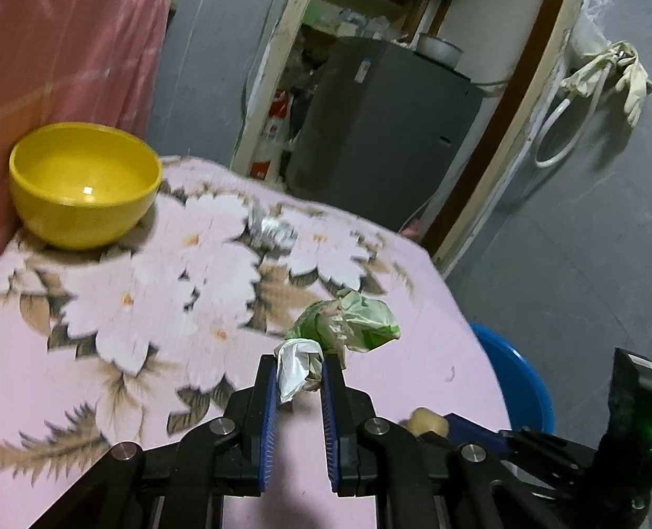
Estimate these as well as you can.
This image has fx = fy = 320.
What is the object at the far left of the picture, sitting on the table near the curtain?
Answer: It is a shiny yellow bowl.
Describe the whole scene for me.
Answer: A black two-jawed gripper is holding a crumpled green and white wrapper above a table covered with a pink floral cloth. A yellow bowl and another crumpled silvery piece sit on the table. Behind it, a doorway in a grey wall opens onto a space with a large grey appliance that has a metal pot on top.
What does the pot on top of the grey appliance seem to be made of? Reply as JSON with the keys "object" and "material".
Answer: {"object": "pot", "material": "metal"}
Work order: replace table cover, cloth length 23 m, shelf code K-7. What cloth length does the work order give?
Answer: 23 m
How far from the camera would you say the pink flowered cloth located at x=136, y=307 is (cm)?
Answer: 19.1 centimetres
